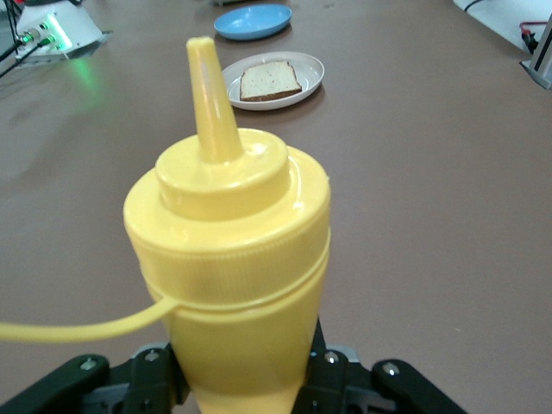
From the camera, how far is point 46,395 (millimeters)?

96

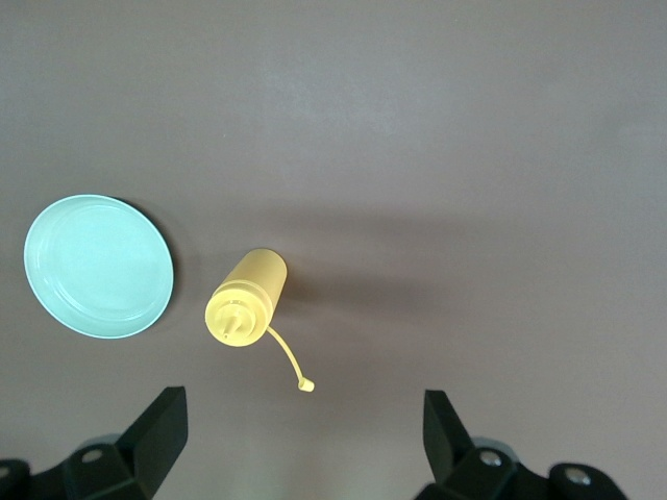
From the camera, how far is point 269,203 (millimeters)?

530

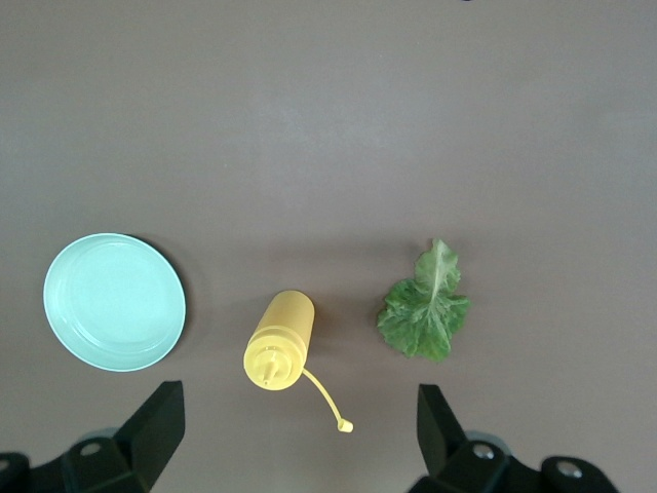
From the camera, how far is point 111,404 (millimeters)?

598

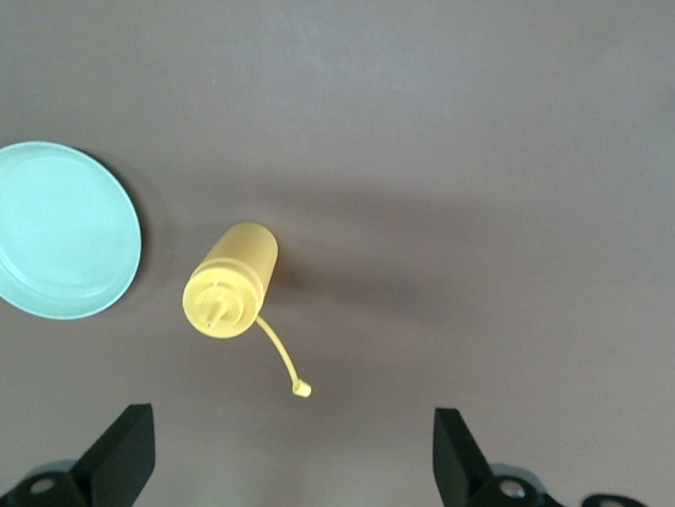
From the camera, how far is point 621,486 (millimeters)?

631

